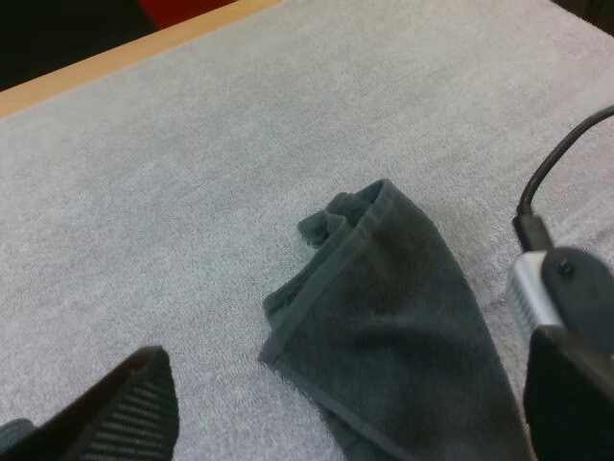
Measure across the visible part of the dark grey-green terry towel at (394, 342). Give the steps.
Physical size ≈ 14.1 cm
Edge pixels: (295, 384), (477, 308)
Size in the image = √((477 - 295)² + (384 - 308)²) = 197 px
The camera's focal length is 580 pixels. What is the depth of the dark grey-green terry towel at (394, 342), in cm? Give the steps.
Depth = focal length × physical size / size in the image = 580 × 14.1 / 197 = 41.5 cm
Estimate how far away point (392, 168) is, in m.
0.526
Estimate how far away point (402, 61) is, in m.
0.617
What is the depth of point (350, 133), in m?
0.553
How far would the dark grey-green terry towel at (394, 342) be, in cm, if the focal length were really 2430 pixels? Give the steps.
Depth = focal length × physical size / size in the image = 2430 × 14.1 / 197 = 173.9 cm
